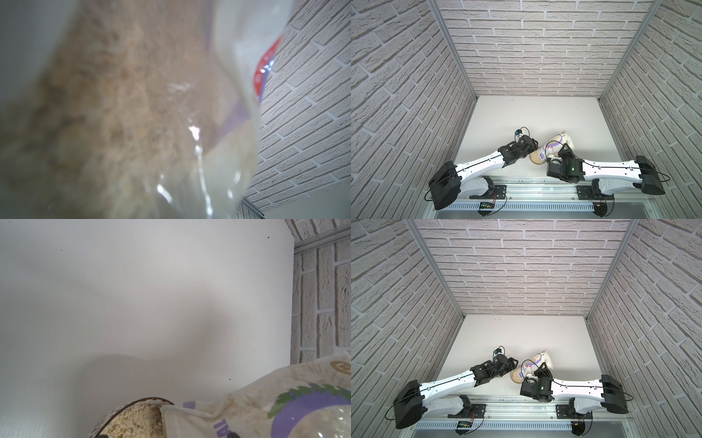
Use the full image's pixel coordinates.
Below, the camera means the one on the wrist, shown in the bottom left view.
depth of the point at (78, 360)
[inches] Number only.
6.5
please estimate depth for the point at (59, 333)
[inches] Number only.
6.1
Estimate, in the real 3D scene, the distance from the point at (133, 249) to the point at (56, 242). [inches] Number only.
3.1
